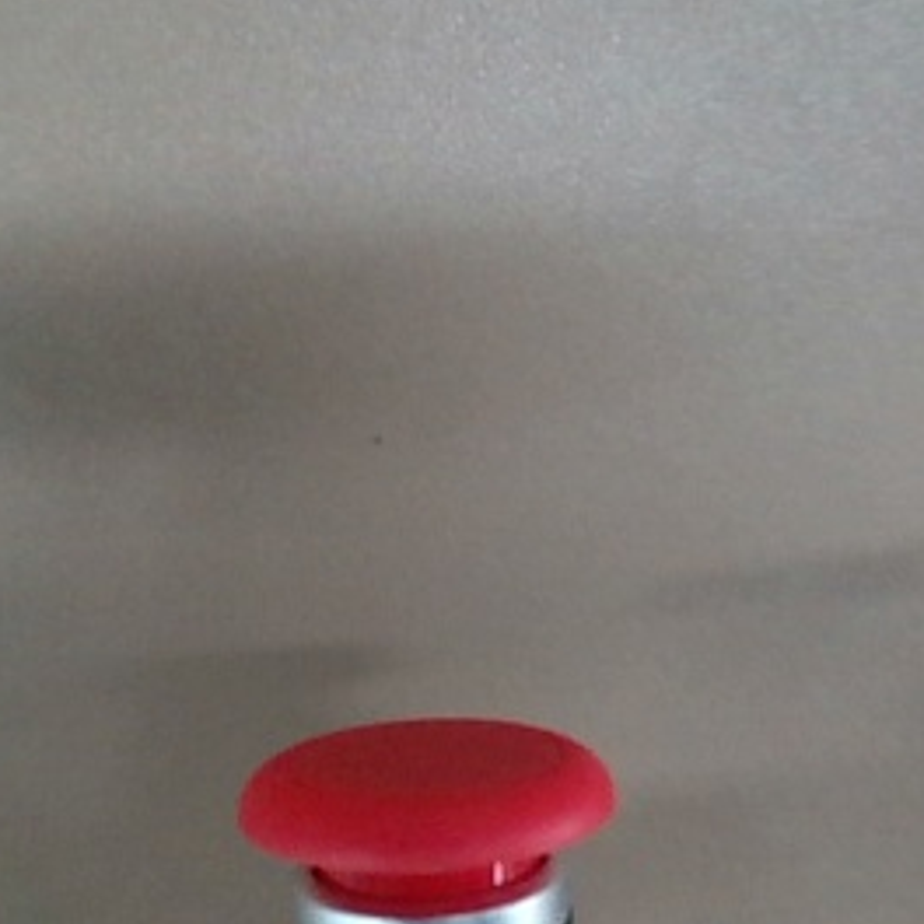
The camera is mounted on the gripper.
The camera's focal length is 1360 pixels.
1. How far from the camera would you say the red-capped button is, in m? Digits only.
0.13
